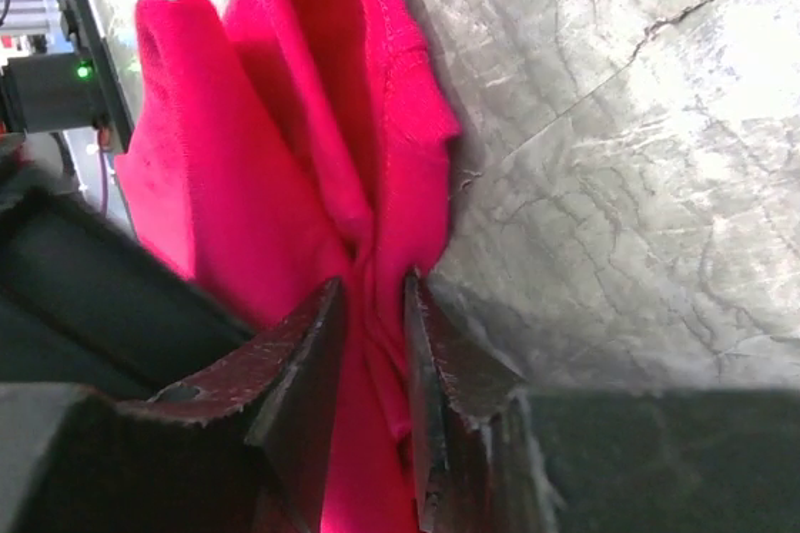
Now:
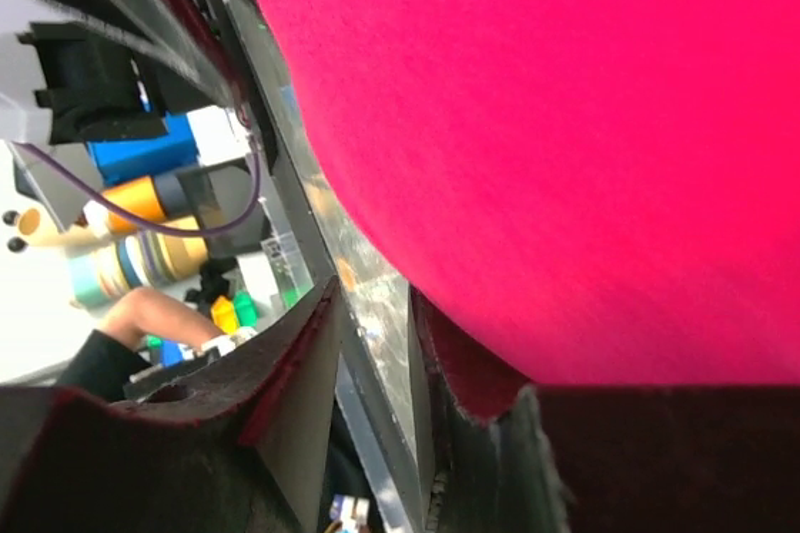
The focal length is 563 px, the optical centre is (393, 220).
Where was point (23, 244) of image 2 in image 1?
out of view
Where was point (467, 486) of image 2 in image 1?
on the gripper
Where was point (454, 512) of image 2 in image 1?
on the gripper
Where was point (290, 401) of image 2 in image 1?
on the gripper
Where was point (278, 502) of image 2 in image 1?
on the gripper
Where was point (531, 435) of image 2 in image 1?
on the gripper
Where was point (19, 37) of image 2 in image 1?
out of view
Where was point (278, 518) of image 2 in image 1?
on the gripper
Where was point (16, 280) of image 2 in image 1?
out of view
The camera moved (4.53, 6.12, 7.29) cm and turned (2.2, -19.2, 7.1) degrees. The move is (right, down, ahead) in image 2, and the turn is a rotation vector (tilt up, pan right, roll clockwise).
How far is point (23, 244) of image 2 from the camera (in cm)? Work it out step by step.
Match in image 1: out of view, so can't triangulate
Depth by eye ≈ 296.9 cm
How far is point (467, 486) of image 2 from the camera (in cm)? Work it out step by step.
Match in image 1: it moves with the camera, so can't triangulate
Depth by eye ≈ 5.4 cm
